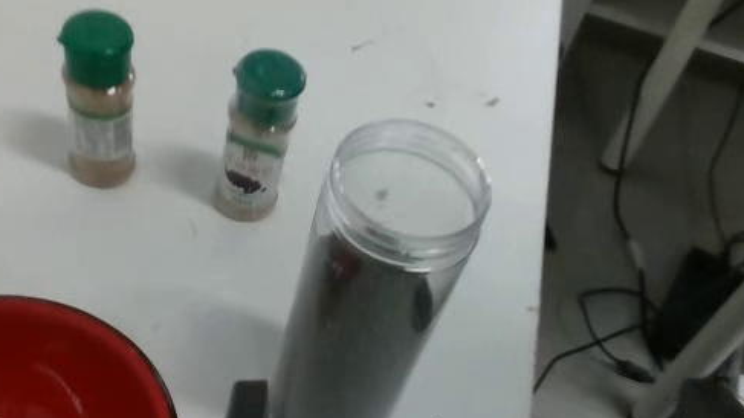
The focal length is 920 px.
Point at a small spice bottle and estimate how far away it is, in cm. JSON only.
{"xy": [271, 78], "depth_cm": 47.7}
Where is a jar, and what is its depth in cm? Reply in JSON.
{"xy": [404, 203], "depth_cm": 34.3}
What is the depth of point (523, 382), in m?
0.518
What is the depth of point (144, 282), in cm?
51.4
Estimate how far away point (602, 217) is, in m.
1.365
